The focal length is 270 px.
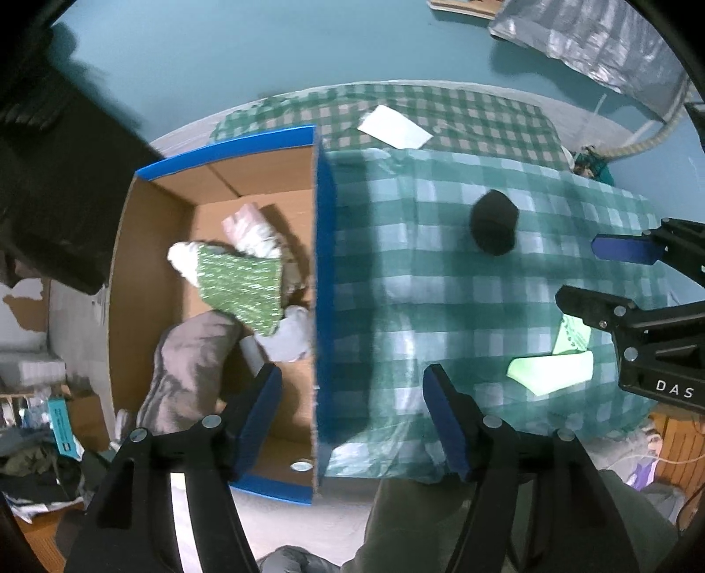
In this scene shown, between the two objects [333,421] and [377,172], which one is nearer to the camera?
[333,421]

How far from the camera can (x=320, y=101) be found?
67.3 cm

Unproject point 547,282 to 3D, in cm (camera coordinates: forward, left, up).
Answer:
(26.7, -24.0, 1.8)

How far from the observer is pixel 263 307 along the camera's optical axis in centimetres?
24.7

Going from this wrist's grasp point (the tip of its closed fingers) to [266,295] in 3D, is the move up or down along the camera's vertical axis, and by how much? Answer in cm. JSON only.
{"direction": "up", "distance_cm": 3.6}

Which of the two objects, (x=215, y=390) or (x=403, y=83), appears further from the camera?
(x=403, y=83)

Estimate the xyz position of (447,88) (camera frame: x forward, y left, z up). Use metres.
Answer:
(0.634, -0.310, 0.667)

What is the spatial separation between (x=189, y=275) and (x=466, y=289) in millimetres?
308

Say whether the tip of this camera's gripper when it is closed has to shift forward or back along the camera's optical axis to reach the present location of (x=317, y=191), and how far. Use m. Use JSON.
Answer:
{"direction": "forward", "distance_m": 0.060}

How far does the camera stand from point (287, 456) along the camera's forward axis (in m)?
0.24

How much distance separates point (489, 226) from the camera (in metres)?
0.24

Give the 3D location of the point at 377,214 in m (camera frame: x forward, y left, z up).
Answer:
(0.294, -0.030, 0.092)

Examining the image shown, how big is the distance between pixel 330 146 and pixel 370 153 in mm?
466

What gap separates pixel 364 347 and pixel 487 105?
875 mm

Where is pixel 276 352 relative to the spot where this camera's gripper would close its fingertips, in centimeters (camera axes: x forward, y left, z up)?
(12.7, 7.4, -2.1)

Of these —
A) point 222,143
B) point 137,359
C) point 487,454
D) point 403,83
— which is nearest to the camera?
point 487,454

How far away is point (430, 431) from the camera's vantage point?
0.847 ft

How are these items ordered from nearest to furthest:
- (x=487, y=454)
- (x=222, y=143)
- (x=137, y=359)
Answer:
(x=487, y=454), (x=222, y=143), (x=137, y=359)

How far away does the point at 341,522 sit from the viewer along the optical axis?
19.41 inches

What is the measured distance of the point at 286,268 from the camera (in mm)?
254

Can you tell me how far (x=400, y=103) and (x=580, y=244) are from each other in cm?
65.4

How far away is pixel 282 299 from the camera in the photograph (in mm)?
251

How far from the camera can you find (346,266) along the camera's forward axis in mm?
290

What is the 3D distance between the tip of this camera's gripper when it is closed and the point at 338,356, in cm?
15.1

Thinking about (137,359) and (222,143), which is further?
(137,359)

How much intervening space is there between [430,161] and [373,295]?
0.18 m

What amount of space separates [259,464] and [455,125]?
0.90 m
